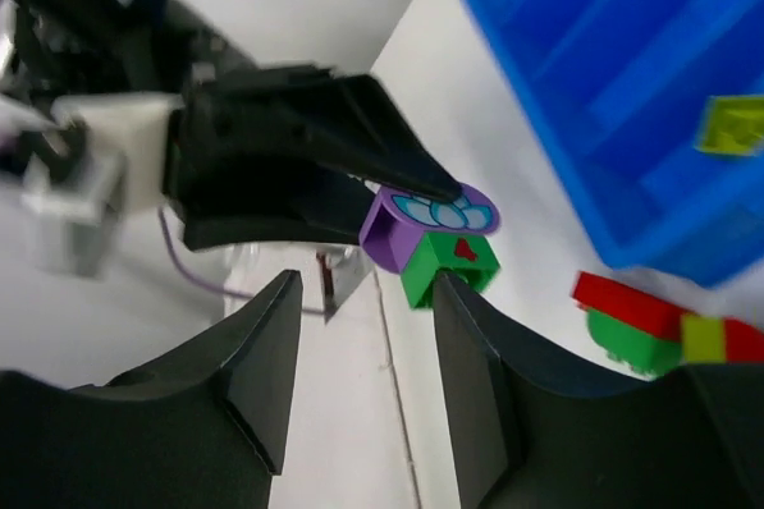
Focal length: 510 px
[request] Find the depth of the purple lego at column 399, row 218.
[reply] roughly 0.217 m
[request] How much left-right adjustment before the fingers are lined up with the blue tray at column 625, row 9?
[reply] right by 0.170 m
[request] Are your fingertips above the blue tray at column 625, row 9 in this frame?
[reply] no
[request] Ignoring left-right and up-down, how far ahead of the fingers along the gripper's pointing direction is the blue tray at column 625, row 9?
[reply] roughly 0.233 m
